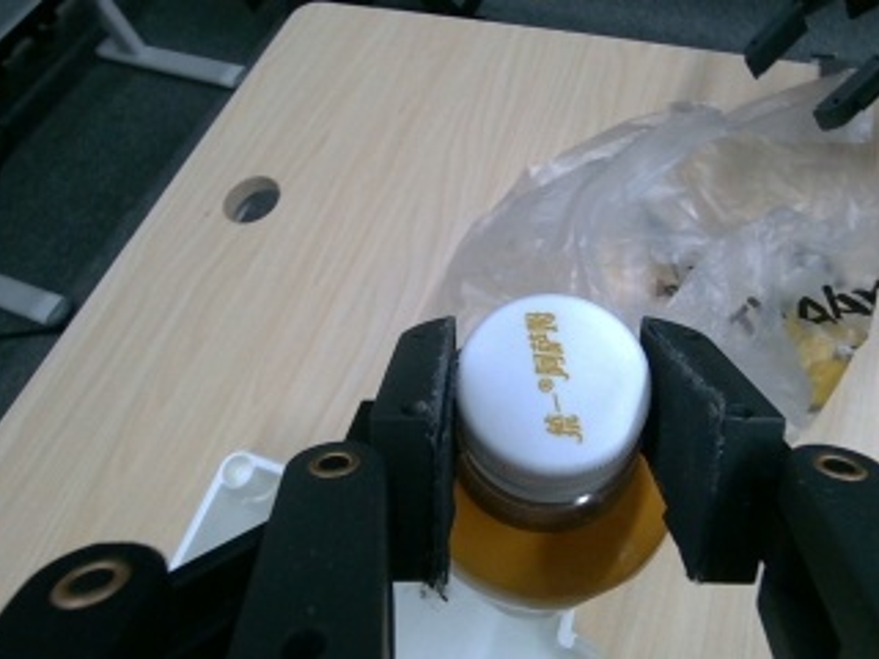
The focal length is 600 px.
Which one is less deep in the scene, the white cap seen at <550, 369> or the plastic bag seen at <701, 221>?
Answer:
the white cap
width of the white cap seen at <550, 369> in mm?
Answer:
28 millimetres
